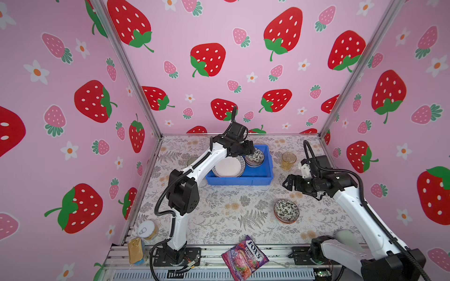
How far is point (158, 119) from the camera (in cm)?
117.0
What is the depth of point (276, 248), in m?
0.786
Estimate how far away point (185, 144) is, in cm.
118.8
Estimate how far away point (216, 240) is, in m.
0.804
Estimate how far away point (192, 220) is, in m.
0.862
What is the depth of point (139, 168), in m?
1.022
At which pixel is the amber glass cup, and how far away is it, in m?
(286, 162), 0.991 m
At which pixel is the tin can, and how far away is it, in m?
(147, 230), 0.781 m
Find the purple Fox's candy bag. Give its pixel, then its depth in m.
(245, 257), 0.730 m
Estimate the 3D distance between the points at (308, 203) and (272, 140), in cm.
48.5
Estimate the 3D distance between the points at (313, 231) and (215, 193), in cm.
52.0
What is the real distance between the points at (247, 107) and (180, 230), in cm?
81.2
